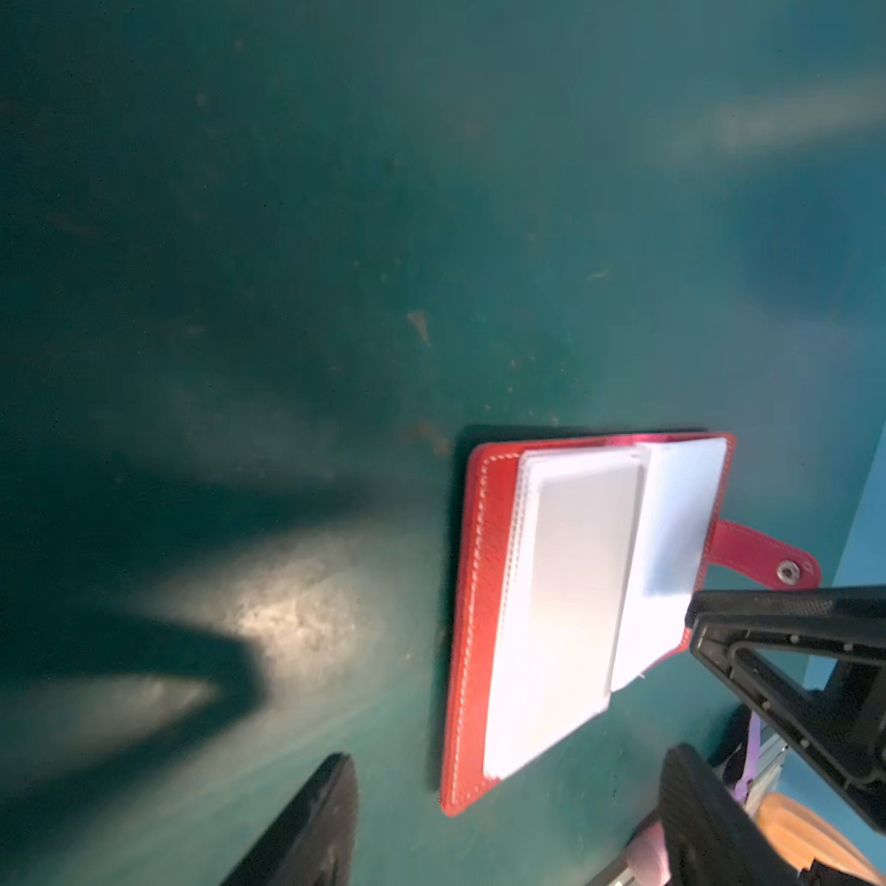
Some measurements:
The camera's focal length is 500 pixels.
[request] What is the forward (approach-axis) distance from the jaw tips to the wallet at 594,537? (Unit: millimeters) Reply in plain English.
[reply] To be level with the wallet at 594,537, the gripper must still advance 73 millimeters.
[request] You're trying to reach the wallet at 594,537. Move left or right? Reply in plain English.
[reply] Measured against the claw, the wallet at 594,537 lies right.
